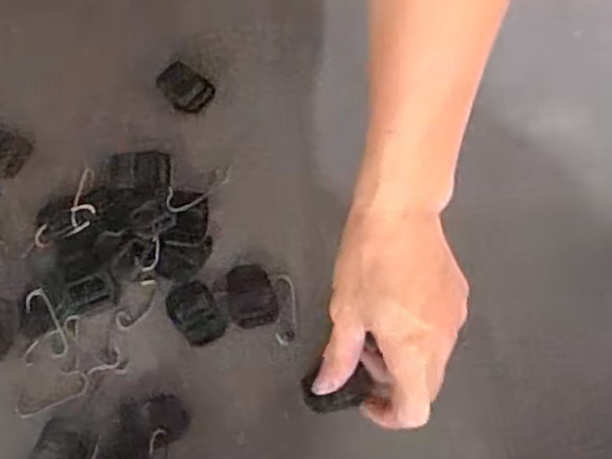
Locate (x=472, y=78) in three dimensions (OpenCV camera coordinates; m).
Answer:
(0.074, -0.068, 0.337)

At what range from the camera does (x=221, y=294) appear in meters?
0.431

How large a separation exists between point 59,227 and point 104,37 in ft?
0.468

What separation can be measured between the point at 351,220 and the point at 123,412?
0.565ft

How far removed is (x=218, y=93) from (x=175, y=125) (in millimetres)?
37

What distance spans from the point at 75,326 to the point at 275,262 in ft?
0.421

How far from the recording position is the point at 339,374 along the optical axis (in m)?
0.400

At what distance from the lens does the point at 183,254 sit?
433 millimetres

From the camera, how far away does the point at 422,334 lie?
37.2cm

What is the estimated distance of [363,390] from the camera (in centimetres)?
41.6

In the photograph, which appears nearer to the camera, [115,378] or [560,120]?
[115,378]

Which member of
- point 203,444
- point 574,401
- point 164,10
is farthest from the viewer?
point 164,10

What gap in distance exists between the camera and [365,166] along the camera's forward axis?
0.359 meters

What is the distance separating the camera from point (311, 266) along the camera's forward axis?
0.442 meters

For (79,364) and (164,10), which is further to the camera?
(164,10)

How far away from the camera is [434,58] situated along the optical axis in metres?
0.328

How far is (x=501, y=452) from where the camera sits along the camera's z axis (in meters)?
0.421

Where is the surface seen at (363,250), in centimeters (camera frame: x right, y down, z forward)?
(2.9, 1.1, 36.6)

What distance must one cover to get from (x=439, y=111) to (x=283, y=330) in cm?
16.4

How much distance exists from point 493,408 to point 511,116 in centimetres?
18.6

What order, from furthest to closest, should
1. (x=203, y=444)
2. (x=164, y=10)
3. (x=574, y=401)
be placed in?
(x=164, y=10)
(x=574, y=401)
(x=203, y=444)

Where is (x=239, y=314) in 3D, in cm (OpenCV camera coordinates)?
(-4.1, 5.2, 42.8)
